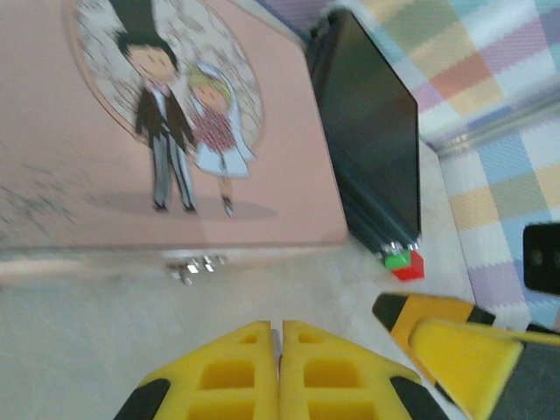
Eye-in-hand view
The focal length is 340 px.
range to the point at (57,362): 175 millimetres
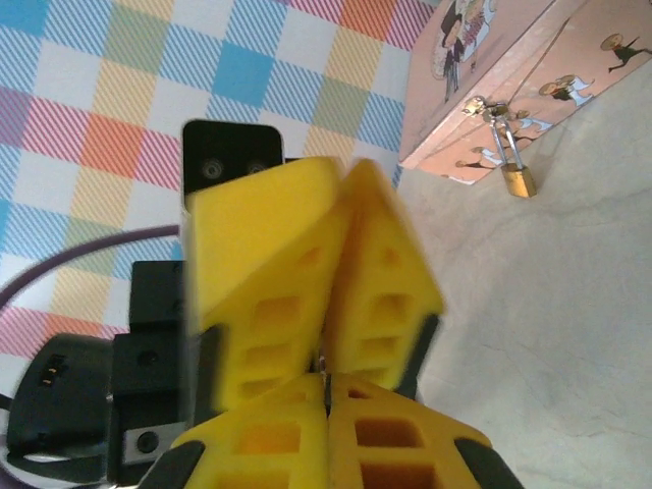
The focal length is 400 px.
range to the point at (78,124): 646 millimetres
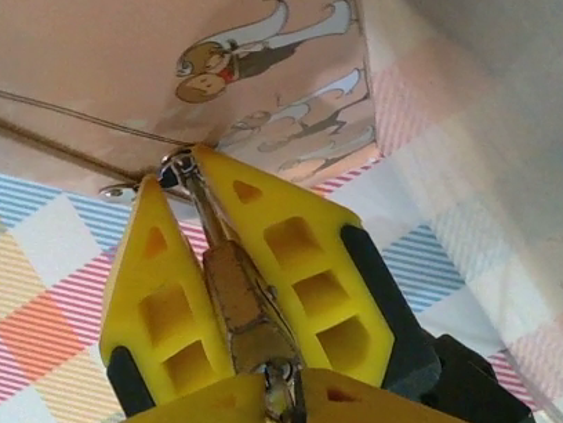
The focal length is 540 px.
range to the point at (269,286): 106 millimetres
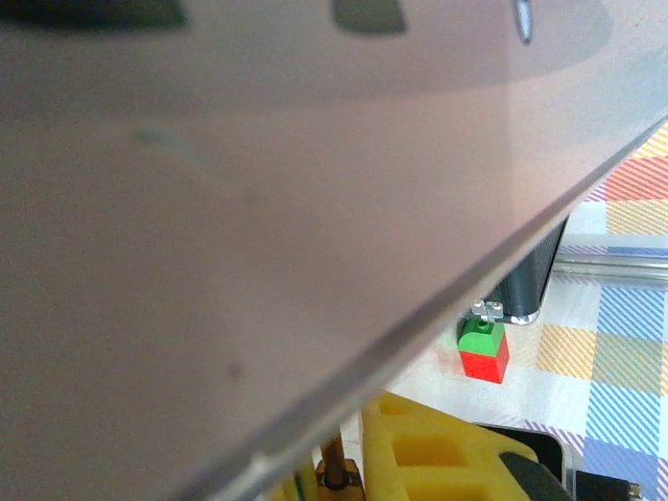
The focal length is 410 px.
range to the point at (620,329): 678 millimetres
